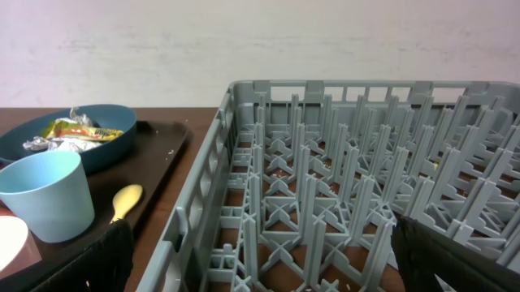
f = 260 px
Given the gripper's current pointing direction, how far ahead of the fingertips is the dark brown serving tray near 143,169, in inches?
11.2
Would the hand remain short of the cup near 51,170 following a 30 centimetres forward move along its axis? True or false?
False
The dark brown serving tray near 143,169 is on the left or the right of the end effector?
left
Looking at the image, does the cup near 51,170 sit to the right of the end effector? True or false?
False
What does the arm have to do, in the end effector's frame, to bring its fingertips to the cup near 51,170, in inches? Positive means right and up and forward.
[-9.4, -3.2, 7.4]
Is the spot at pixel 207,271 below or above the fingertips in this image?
Below
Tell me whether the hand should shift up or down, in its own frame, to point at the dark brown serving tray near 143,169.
down
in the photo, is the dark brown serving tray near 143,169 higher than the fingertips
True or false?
True
